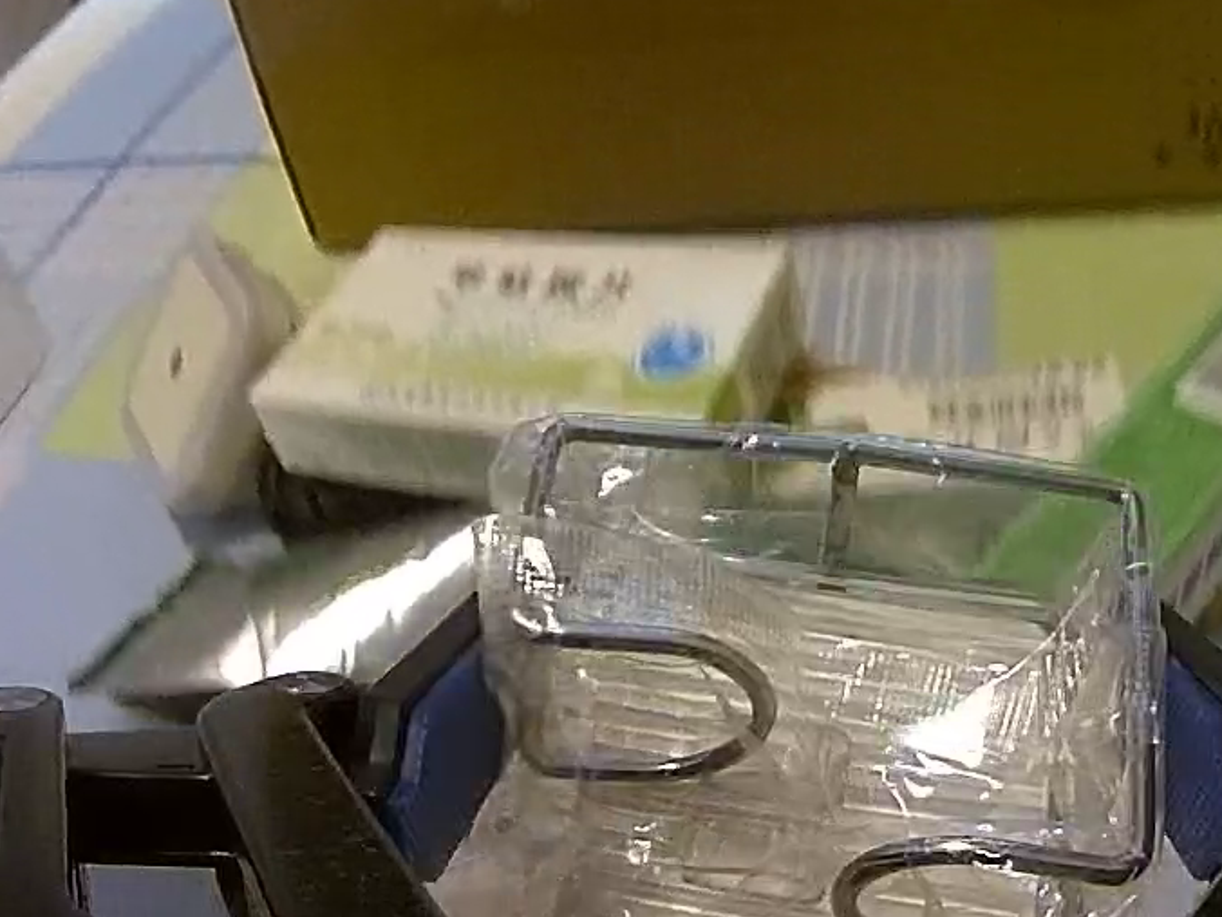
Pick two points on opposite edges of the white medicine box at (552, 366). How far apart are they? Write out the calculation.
True size ≈ 13.5 cm
Opposite edges: (272, 361), (795, 372)
Size in the image = √((795 - 272)² + (372 - 361)²) = 523 px
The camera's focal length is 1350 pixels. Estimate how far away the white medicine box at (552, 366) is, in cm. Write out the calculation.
Distance = focal length × true size / size in the image = 1350 × 13.5 / 523 = 34.8 cm
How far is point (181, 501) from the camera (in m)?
0.337
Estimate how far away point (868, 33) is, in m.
0.402
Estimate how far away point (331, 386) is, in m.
0.319
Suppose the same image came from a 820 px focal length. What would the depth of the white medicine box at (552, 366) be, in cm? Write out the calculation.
Distance = focal length × true size / size in the image = 820 × 13.5 / 523 = 21.2 cm
